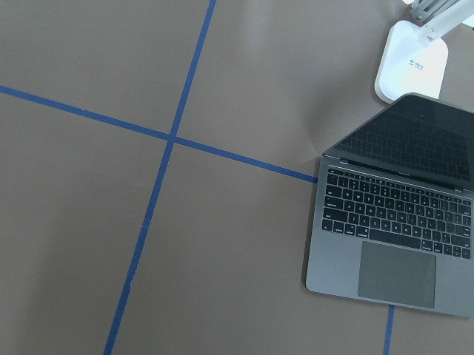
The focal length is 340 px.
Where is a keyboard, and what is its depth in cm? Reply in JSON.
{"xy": [375, 208], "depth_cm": 56.5}
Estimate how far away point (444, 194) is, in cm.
59.9
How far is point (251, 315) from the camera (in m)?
0.499
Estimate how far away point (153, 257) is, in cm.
48.7
